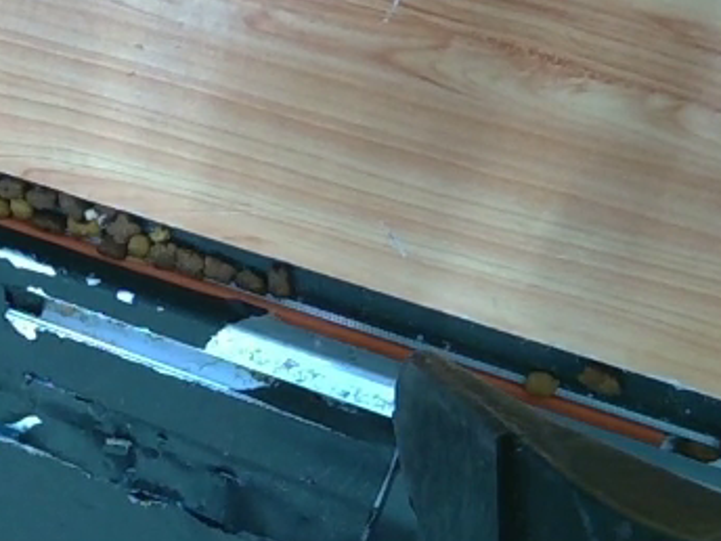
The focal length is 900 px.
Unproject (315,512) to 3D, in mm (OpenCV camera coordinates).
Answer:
(-13, 65, 244)

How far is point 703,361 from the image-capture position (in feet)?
0.662

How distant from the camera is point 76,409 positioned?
9.66 inches

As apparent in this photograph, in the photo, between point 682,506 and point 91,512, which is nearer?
point 682,506

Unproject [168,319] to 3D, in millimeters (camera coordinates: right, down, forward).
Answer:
(-49, 13, 226)

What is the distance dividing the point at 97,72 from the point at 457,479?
4.96 inches

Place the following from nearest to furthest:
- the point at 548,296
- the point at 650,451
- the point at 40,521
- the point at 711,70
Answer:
the point at 711,70
the point at 548,296
the point at 650,451
the point at 40,521

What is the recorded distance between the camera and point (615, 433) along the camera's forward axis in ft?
0.728

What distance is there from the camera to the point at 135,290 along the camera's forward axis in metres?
0.225

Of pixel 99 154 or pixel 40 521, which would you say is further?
pixel 40 521

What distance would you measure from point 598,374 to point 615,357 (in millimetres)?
13

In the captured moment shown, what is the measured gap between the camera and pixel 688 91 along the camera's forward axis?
177 mm

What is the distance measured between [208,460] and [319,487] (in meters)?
0.031

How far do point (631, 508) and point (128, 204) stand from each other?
15.2 cm

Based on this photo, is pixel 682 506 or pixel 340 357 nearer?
pixel 682 506

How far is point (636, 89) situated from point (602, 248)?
3.3 centimetres

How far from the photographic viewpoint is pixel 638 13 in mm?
172

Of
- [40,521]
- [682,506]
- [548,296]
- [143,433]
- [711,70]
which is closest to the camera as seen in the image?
[682,506]

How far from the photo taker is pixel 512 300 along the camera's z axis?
203 mm

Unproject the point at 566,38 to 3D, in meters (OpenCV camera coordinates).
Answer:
(0.037, -0.043, 0.176)

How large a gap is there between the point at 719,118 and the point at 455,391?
0.088 meters

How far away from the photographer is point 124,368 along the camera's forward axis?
235mm

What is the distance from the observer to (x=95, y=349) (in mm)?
235
